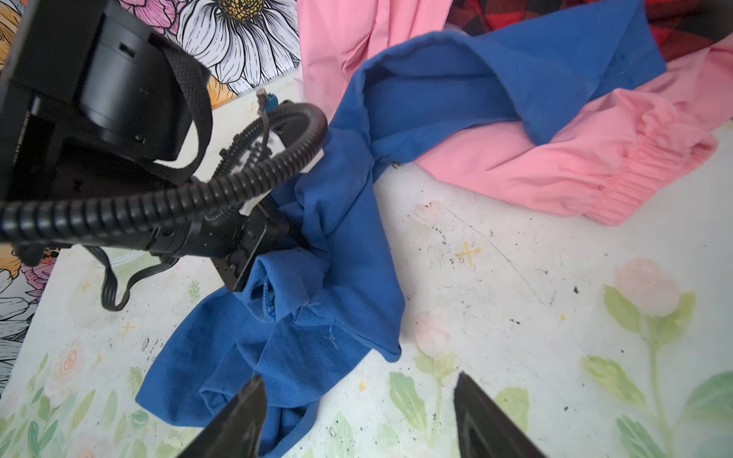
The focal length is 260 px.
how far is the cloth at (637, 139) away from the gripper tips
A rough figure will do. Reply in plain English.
Measured at the fingertips, my distance to the cloth at (637, 139) is 261 millimetres.
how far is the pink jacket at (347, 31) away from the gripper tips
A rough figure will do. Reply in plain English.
Measured at the fingertips, my distance to the pink jacket at (347, 31) is 320 millimetres.
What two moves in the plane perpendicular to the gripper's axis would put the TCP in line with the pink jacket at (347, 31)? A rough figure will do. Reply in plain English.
To center the pink jacket at (347, 31) on the tool axis, the gripper moves 9 millimetres left and 153 millimetres up.
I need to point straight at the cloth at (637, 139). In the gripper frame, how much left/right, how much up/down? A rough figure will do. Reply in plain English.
The alignment correction needed for the cloth at (637, 139) in the end effector's frame is 211 millimetres right and 65 millimetres up.
